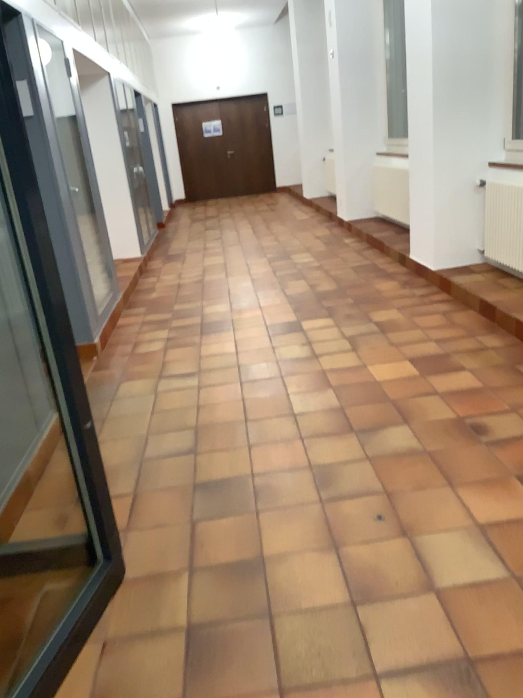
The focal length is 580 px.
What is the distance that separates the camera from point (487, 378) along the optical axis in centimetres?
310

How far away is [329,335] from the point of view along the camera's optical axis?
13.0ft

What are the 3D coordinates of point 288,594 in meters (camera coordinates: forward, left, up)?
(1.80, -0.09, -0.78)

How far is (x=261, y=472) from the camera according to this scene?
2471mm

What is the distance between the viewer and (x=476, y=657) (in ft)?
5.00

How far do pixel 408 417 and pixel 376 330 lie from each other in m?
1.24

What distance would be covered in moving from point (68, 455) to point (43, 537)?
63 centimetres

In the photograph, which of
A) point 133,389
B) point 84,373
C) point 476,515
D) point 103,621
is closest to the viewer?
point 103,621

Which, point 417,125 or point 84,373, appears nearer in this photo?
point 84,373

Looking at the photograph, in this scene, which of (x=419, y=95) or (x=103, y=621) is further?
(x=419, y=95)

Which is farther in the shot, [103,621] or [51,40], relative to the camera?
[51,40]

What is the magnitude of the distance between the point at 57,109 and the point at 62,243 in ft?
2.93

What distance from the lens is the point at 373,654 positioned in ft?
5.14

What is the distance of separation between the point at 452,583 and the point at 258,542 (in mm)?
650

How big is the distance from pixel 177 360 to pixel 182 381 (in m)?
0.38

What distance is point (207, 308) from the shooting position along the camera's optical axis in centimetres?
481

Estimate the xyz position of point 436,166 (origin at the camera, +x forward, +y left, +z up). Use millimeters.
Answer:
(4613, -1386, 1380)

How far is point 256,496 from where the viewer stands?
231 cm

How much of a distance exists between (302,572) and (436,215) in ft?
11.8

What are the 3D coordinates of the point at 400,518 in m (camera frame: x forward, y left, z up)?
(2.07, -0.50, -0.63)

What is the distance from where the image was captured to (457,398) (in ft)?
9.58

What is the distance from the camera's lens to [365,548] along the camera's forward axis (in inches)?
76.5

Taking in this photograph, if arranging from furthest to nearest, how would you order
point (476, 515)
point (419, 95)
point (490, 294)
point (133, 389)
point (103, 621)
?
point (419, 95)
point (490, 294)
point (133, 389)
point (476, 515)
point (103, 621)
